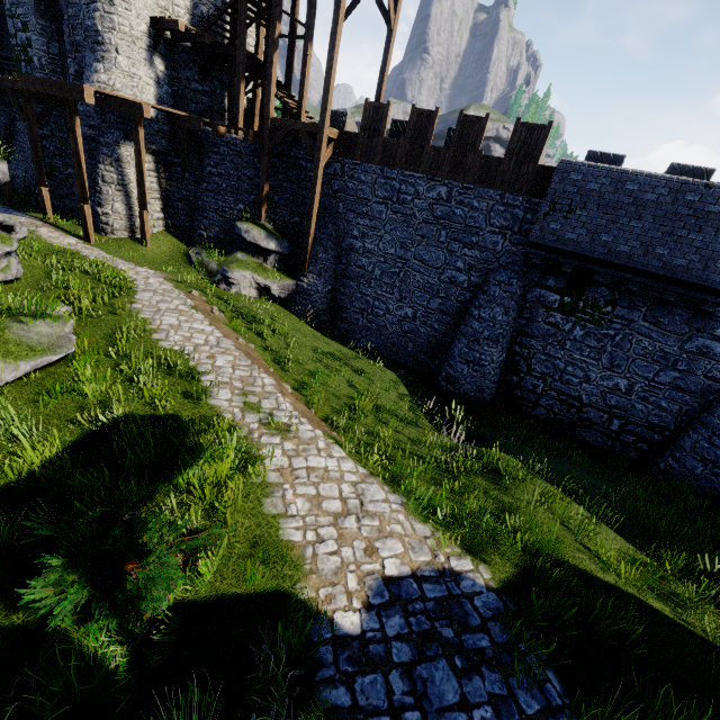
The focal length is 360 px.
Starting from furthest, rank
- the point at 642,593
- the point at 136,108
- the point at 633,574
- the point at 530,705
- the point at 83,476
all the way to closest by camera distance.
the point at 136,108, the point at 633,574, the point at 642,593, the point at 83,476, the point at 530,705

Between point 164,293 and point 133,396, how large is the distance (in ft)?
20.6

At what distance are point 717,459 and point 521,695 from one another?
434 inches

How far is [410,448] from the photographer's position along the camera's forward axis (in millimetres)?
9086

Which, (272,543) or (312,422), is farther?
(312,422)

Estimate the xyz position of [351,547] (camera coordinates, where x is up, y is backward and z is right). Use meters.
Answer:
(-2.74, -5.27, -0.12)

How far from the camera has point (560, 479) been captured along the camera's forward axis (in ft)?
29.3

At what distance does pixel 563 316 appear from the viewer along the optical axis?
1312cm

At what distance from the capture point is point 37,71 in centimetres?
1872

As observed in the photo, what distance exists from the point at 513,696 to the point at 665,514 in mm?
7917

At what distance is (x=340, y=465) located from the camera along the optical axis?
22.2ft

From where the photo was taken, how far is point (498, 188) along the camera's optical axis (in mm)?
12938

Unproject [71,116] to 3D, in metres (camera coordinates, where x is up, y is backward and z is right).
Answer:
(9.58, -14.16, -11.35)

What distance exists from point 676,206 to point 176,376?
1428cm

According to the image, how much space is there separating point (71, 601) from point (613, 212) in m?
14.8

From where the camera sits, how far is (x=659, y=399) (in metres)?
12.4

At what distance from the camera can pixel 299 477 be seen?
6.29 metres

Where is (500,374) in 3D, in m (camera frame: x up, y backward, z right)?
(-0.56, -14.34, 5.58)

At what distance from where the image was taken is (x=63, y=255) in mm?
12891

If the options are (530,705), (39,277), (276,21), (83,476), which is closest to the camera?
(530,705)

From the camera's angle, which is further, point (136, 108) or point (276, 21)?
point (136, 108)

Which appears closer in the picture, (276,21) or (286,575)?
(286,575)

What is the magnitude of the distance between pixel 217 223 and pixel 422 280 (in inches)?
424
